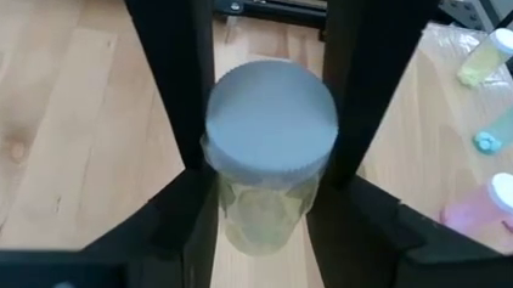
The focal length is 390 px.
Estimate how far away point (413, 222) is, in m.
0.066
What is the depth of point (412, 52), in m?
0.065
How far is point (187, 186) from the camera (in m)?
0.084
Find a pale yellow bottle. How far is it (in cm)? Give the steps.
Pixel: (270, 119)
Edges: (206, 136), (320, 176)
Size in pixels = √((320 − 206)² + (176 − 136)²) = 121 px
Real size ≈ 2.3 cm
Depth = focal length × real size / size in pixels = 390 × 2.3 / 121 = 7.4 cm
